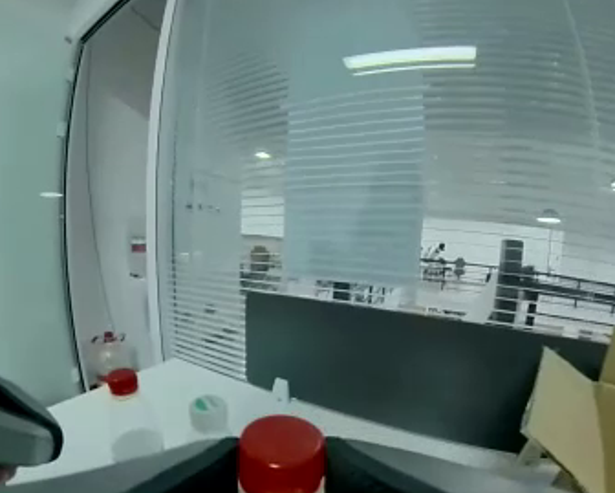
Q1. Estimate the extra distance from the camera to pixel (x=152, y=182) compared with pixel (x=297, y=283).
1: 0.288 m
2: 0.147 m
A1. 2

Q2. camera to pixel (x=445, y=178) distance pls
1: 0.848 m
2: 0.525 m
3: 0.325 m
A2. 2

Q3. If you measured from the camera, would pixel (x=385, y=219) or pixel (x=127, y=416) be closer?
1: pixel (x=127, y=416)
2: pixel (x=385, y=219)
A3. 1

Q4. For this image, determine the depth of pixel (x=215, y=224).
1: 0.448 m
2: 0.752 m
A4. 2

